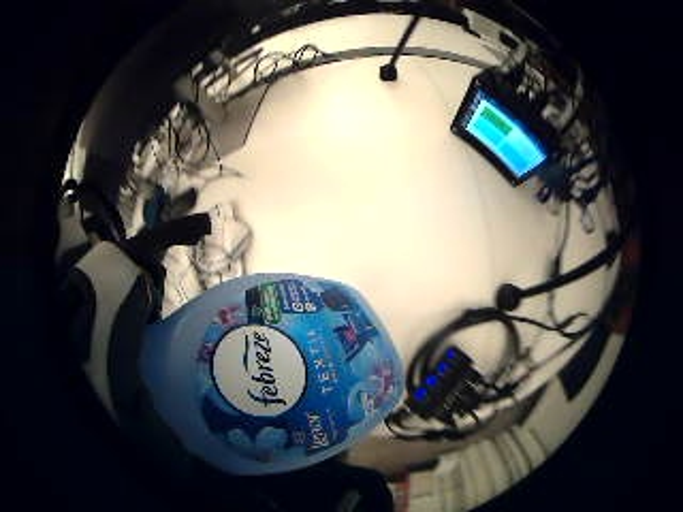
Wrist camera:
[INFO] depth at point (299,235): 0.222 m.
[INFO] range to point (494,257): 0.169 m.
[INFO] sensor-to-point (419,171) distance: 0.200 m.
